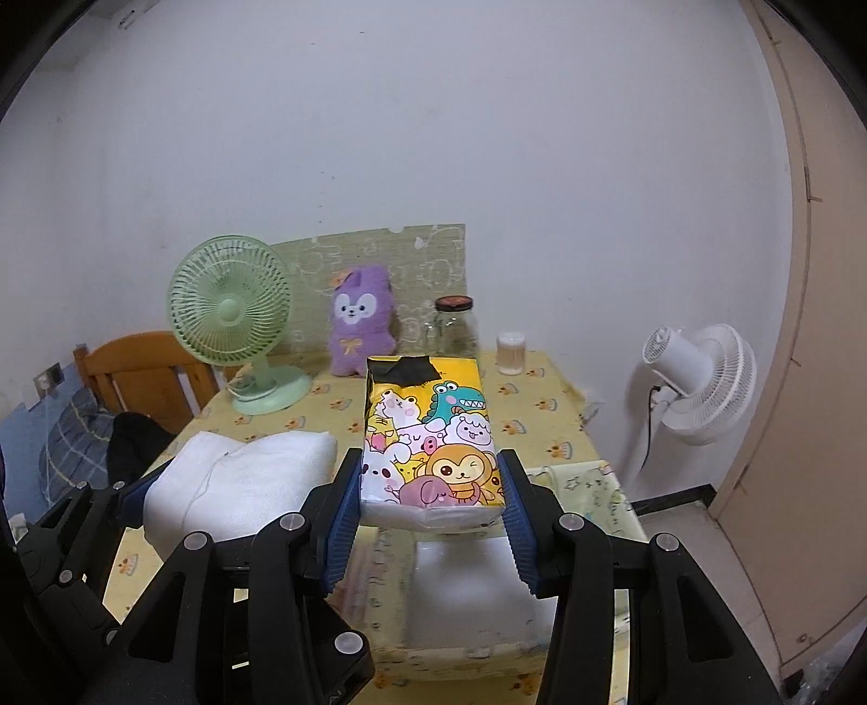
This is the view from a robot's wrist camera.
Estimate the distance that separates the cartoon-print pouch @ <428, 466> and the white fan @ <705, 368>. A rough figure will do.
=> around 28 inches
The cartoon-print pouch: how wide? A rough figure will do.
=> around 2 inches
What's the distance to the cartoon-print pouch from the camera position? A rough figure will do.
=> around 4 inches
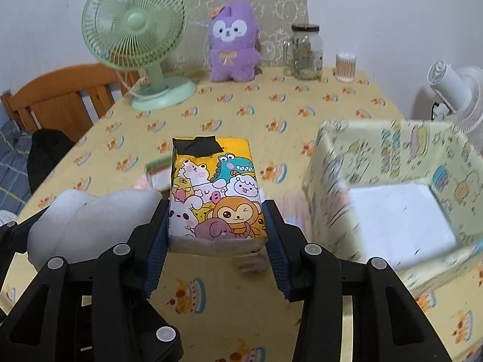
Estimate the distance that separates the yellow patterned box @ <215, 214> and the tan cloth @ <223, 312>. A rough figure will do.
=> around 5 inches
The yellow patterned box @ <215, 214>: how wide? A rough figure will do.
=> around 2 inches
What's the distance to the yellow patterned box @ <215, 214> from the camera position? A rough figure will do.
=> around 4 inches
